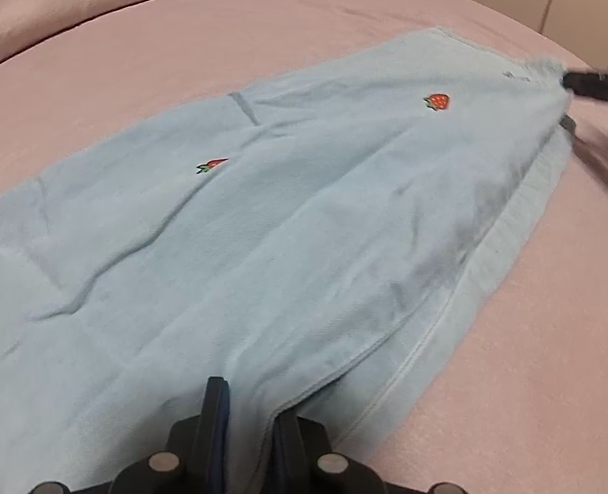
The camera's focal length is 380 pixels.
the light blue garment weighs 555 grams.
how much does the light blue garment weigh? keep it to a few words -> 555 grams
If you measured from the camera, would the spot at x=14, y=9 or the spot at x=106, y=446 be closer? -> The spot at x=106, y=446.
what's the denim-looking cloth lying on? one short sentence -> it's lying on a soft pink surface that looks like a bed or couch.
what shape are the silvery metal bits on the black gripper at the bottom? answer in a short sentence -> they're round.
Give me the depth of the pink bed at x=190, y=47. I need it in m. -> Roughly 0.290 m.
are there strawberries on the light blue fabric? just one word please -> yes
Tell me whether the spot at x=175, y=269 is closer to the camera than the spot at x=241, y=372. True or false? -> False.
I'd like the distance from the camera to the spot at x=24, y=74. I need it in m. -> Roughly 0.281 m.
